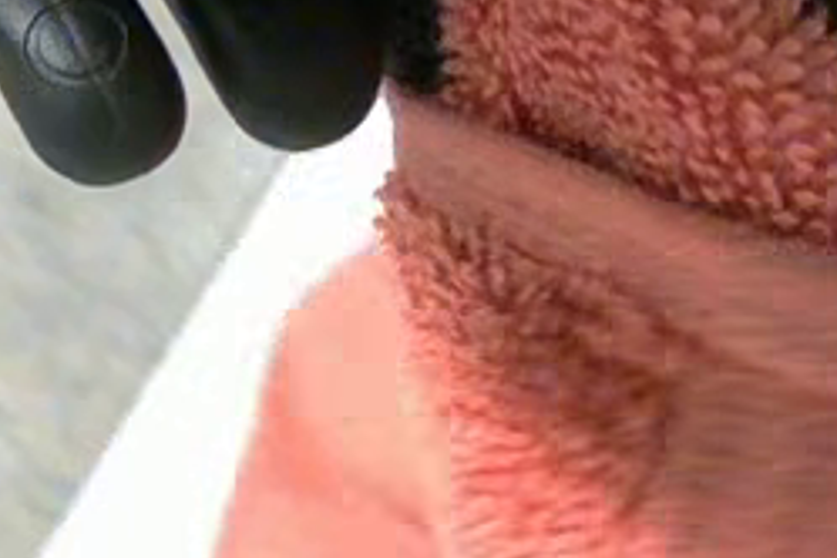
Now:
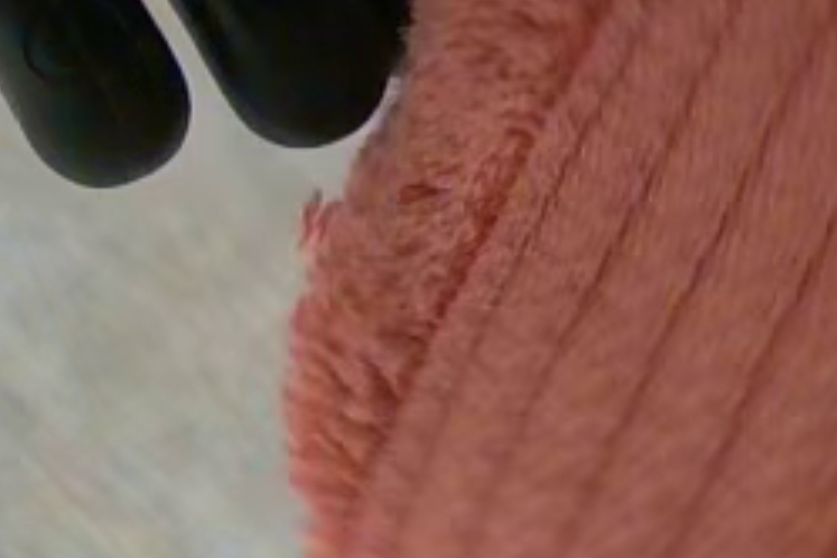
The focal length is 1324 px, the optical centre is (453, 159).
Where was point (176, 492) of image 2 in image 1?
out of view
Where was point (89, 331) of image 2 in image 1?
out of view
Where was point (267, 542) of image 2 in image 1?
out of view
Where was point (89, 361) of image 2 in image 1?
out of view
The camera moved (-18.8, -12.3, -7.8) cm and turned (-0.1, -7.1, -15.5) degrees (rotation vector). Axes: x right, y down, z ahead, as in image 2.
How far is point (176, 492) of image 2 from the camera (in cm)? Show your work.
In image 1: out of view, so can't triangulate
Estimated depth: about 71.5 cm
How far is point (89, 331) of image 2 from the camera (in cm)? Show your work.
In image 1: out of view, so can't triangulate
Estimated depth: about 69.6 cm
